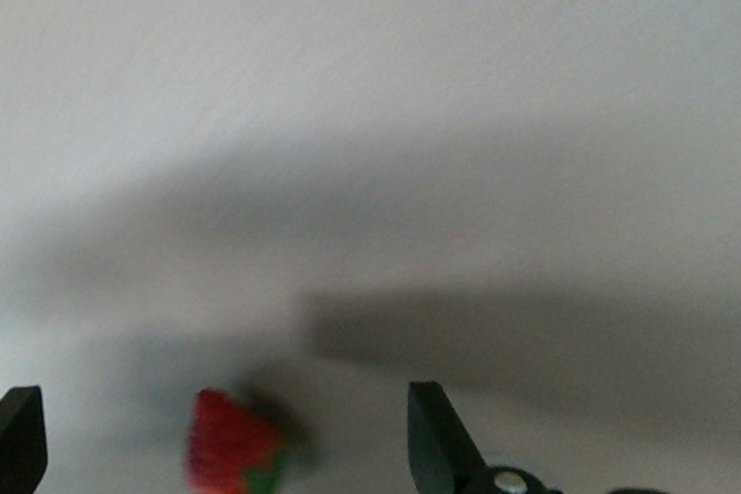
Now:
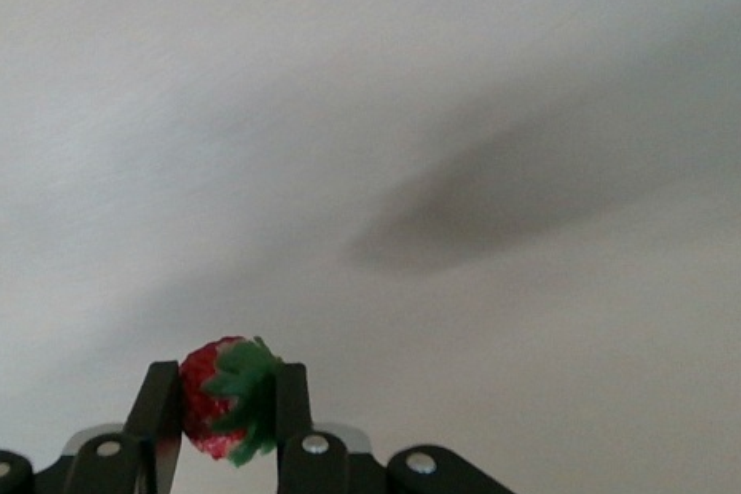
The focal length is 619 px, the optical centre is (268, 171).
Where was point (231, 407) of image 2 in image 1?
moved
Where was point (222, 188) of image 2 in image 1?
[582, 141]
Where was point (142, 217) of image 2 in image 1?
[424, 155]
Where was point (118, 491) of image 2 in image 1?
on the gripper
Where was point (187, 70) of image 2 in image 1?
out of view
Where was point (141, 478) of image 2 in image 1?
on the gripper
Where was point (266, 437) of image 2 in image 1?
on the gripper
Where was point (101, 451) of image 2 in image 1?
on the gripper
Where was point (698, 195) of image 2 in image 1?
out of view
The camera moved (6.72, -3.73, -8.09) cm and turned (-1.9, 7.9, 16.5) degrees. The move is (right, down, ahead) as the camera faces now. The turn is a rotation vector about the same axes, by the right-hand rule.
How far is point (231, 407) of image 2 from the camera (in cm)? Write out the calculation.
Match in image 1: it moved, so can't triangulate
Estimated depth ≈ 14.4 cm
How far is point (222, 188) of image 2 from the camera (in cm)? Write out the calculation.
Match in image 1: (582, 141)
Lens distortion: small
Corrected for the turn = (582, 141) rotated by (1.9, -7.9, -16.5) degrees = (461, 51)
Parallax in x = 461 − 222 = 239 px
Pixels from centre = 461 − 268 = 193 px
Depth = (focal length × move right − pixels from centre × move ahead) / parallax = (619 × 6.72 − 193 × (-8.09)) / 239 = (4159.68 − (-1561.37)) / 239 = 5721.05 / 239 = 23.9 cm
